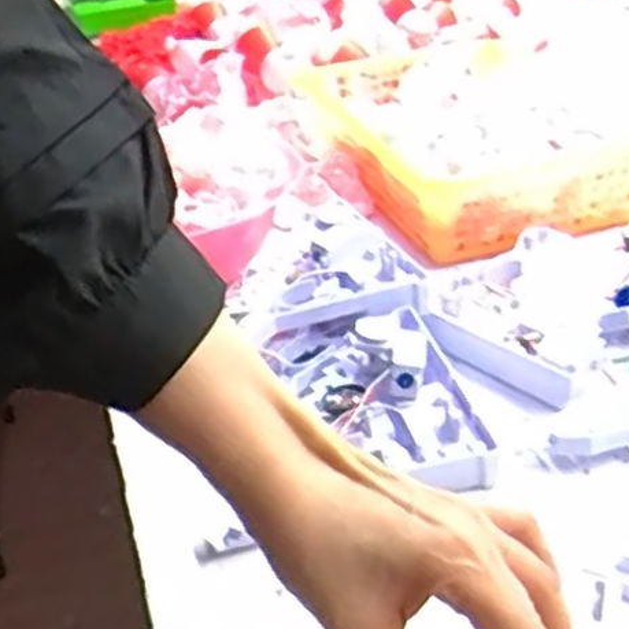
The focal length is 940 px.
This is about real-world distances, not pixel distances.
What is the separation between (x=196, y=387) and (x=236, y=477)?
0.039 m

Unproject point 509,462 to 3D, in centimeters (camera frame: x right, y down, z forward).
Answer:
(11.1, 8.4, 53.5)

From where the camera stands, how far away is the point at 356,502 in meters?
0.354

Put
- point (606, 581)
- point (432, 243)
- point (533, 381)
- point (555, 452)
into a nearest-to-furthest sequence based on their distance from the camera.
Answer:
point (606, 581), point (555, 452), point (533, 381), point (432, 243)

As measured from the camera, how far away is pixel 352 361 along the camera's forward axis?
0.576 metres

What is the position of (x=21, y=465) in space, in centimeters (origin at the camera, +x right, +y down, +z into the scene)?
(-51.9, 26.7, 167.6)

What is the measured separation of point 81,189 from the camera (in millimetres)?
349

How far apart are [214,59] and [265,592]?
2.215 ft

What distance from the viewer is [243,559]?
1.561 ft

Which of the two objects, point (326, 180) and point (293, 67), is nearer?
point (326, 180)

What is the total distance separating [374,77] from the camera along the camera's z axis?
954 millimetres

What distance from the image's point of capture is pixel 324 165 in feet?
2.770

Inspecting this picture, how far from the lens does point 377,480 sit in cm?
36.4

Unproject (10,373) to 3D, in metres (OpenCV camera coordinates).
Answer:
(-0.114, 0.022, 0.357)

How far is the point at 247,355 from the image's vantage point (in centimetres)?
37.1

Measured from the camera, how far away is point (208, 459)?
0.368 meters

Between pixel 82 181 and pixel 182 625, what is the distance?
21.8cm

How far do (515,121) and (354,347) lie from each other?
0.353 m

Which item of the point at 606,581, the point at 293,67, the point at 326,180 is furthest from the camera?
the point at 293,67

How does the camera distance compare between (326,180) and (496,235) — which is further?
(326,180)

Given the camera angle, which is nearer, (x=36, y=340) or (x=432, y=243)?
(x=36, y=340)

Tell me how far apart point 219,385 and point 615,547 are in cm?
22.2
